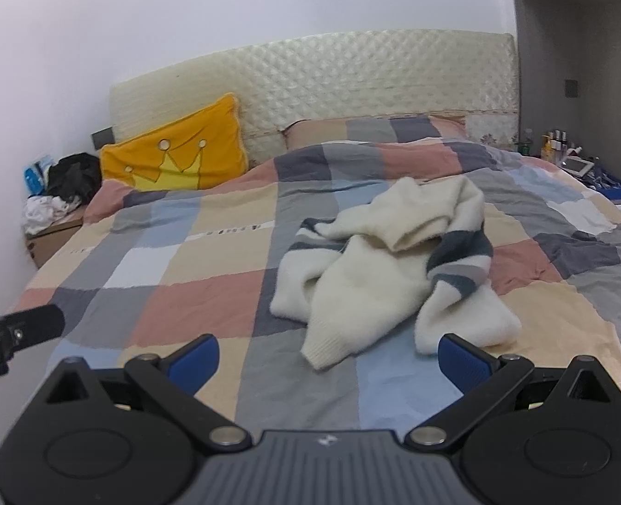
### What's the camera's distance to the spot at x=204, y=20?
44.9 inches

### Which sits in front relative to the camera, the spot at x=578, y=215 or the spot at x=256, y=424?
The spot at x=256, y=424

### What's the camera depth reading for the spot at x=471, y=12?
42.0 inches

